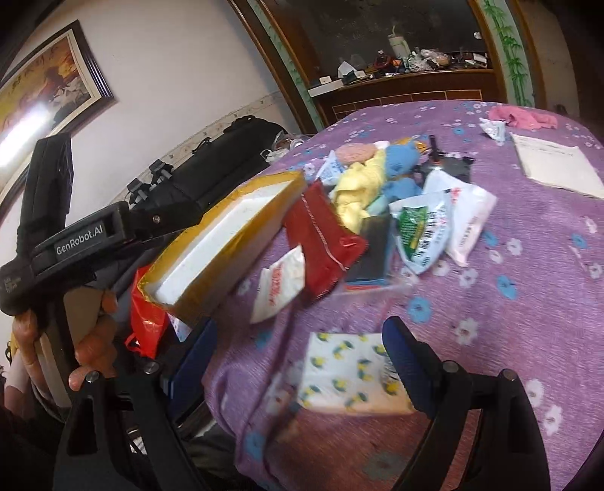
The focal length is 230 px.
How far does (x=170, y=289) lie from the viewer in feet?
1.203

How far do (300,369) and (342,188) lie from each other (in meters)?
0.199

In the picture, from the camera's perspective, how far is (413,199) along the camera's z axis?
0.695ft

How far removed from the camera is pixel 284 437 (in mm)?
137

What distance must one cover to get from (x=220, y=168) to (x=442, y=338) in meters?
1.423

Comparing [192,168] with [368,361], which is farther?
[192,168]

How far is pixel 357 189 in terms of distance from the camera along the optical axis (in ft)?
0.820

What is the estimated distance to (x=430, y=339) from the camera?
150mm

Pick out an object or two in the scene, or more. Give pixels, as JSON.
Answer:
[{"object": "foam box", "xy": [227, 234]}]

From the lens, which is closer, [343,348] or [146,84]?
[343,348]

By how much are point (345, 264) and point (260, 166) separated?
1312 mm

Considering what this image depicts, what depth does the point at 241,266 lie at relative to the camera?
315 mm

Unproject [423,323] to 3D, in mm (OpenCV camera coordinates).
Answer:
(99, 56, 163)

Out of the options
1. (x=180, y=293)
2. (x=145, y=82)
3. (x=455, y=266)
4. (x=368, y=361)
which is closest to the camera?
(x=368, y=361)

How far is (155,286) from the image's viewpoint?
388 mm

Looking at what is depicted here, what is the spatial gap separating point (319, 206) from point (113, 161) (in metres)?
1.498

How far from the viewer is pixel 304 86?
146.5 cm

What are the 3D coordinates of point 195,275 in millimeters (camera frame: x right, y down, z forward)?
(-176, 35, 358)
